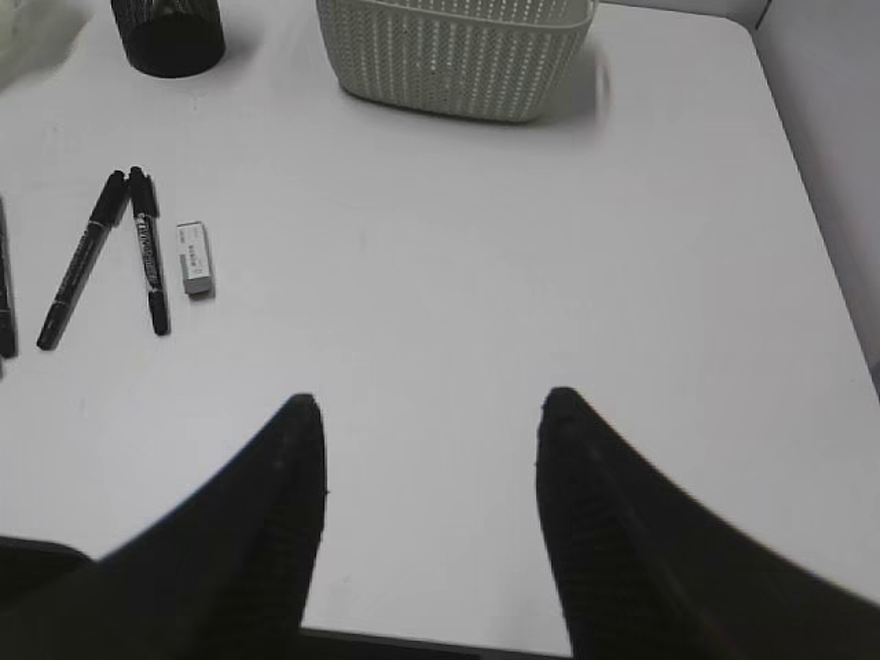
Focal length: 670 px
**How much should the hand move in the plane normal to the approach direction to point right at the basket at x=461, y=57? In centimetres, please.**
2.5 centimetres to the right / 3.6 centimetres up

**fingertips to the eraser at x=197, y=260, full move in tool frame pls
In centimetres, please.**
13.5 centimetres to the left / 6.7 centimetres down / 27.6 centimetres forward

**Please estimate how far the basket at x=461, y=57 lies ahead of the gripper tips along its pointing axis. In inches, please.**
15.4 inches

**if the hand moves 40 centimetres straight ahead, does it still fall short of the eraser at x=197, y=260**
no

